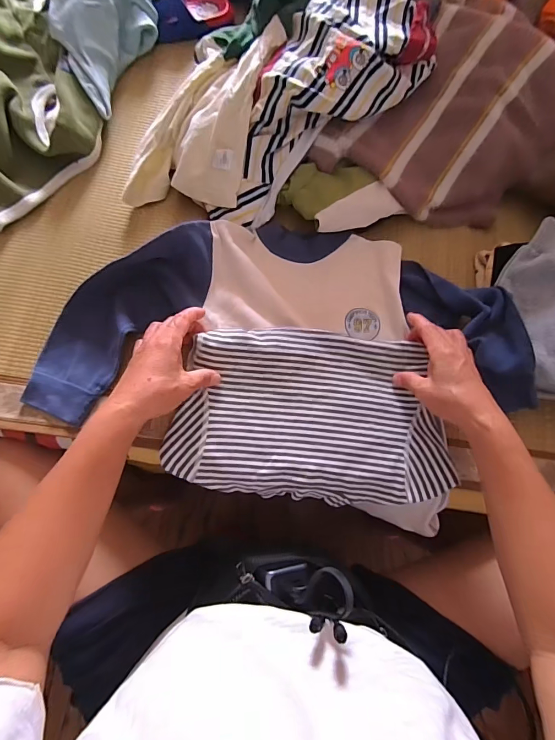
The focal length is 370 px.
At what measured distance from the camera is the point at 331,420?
0.47m

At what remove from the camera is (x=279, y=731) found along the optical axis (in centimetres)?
24.5

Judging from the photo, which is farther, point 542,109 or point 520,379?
point 542,109

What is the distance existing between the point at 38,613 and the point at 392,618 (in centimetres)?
42.4

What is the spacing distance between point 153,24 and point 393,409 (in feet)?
2.23

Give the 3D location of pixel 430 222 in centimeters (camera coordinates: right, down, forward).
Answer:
(22.4, -21.6, 54.6)

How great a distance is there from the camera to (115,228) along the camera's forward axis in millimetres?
517

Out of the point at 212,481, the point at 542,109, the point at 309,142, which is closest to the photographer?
the point at 212,481

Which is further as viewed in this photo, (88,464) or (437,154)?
(437,154)

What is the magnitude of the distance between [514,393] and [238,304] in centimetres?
36.7

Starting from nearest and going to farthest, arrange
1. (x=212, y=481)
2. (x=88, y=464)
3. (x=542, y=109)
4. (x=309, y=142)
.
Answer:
(x=88, y=464), (x=212, y=481), (x=309, y=142), (x=542, y=109)

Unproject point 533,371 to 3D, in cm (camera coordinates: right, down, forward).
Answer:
(30.9, 0.2, 45.0)

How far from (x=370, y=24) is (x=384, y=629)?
0.72 m

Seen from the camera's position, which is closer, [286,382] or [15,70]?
[286,382]

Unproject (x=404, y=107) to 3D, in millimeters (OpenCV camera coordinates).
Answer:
(174, -360, 509)

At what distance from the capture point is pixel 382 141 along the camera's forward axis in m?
0.50

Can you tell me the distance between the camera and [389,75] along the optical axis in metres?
0.47

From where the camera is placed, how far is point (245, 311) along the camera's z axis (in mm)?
495

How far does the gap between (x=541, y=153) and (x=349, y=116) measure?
0.30 metres

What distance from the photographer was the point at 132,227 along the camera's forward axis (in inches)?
20.46

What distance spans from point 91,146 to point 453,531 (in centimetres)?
83.3

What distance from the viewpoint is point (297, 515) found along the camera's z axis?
868 mm

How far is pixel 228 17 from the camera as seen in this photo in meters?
0.62
